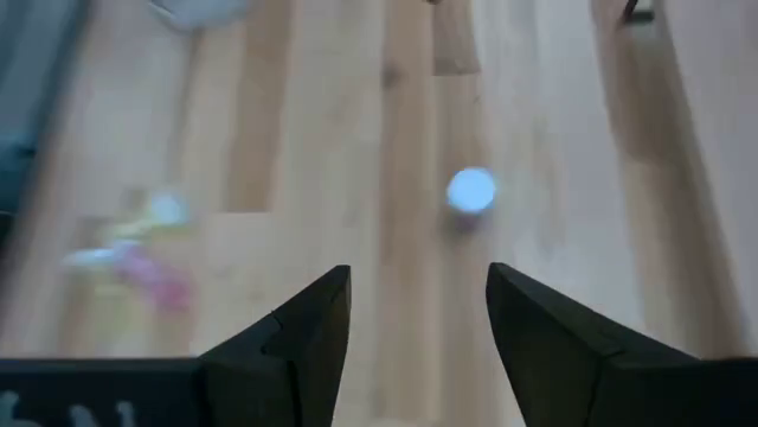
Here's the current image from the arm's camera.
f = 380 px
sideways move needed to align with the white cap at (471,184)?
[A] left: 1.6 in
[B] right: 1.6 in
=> [B]
